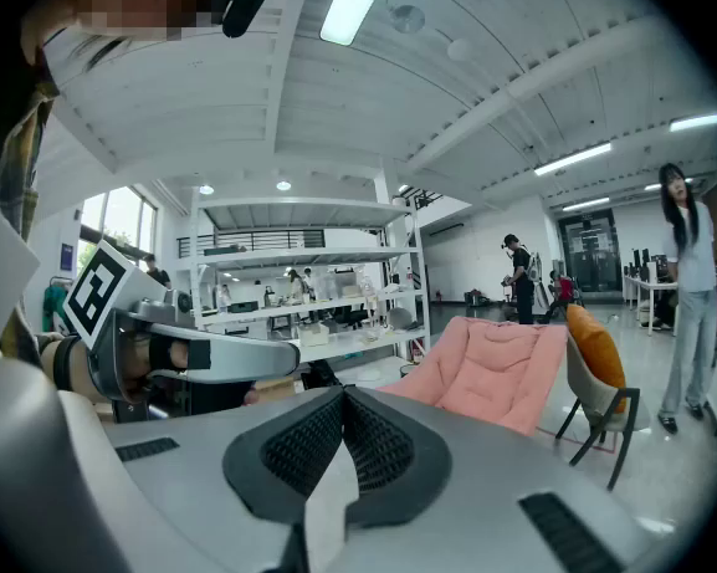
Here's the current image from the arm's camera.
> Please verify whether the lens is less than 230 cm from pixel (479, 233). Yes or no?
No
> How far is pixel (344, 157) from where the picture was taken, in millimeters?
Pixel (344, 157) sits about 2110 mm away.
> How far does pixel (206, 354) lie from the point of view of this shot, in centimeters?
Estimated at 8.9 cm.
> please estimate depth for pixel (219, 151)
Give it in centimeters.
It's roughly 150.9 cm from the lens.
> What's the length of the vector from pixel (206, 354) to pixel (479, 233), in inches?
The distance is about 231.0 in.
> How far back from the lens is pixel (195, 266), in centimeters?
Depth: 104.2 cm.
